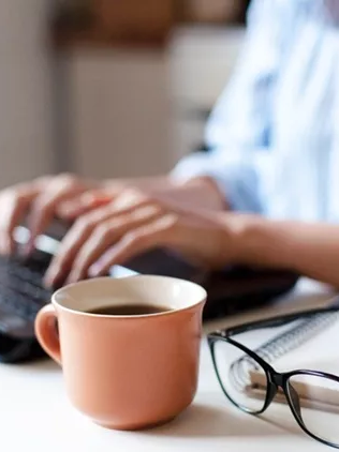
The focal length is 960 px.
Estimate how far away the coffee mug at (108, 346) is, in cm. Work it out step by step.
Endpoints: (34, 327), (202, 327)
True span ≈ 10.2 cm
Span in the image = 202 - 34 = 168 px
Depth = focal length · true span / span in the image = 960 · 10.2 / 168 = 58.3 cm
